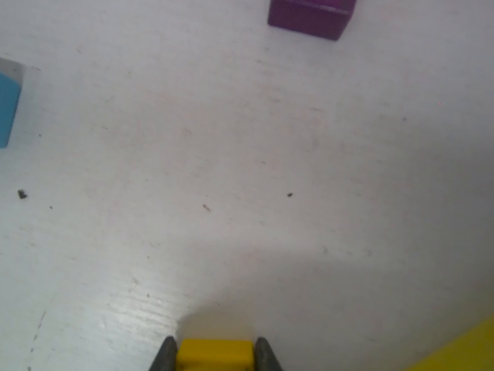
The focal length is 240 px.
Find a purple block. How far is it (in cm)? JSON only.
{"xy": [316, 16], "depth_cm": 8.4}
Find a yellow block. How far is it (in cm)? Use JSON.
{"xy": [215, 364], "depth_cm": 8.2}
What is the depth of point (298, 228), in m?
0.09
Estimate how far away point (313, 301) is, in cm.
9.4
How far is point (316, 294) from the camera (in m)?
0.09
